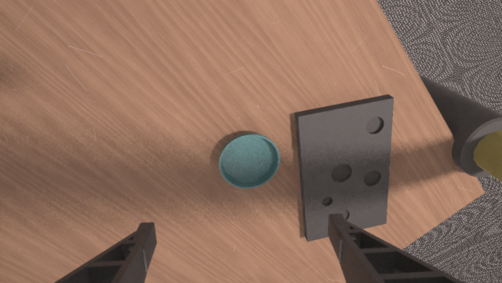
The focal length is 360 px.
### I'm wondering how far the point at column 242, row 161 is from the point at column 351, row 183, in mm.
148 mm.

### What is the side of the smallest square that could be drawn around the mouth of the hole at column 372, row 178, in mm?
24 mm.

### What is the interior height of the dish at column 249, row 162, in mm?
11 mm.

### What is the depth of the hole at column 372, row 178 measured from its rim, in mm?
6 mm.

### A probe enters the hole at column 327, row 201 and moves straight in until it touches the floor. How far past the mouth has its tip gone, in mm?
6 mm.

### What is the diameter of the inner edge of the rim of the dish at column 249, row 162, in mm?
70 mm.

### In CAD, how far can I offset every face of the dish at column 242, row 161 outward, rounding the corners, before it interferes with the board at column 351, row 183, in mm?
26 mm.

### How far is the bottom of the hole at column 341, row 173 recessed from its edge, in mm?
6 mm.

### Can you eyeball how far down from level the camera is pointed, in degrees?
62°.

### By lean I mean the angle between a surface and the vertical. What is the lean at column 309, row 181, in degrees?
90°.

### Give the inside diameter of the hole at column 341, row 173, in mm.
28 mm.

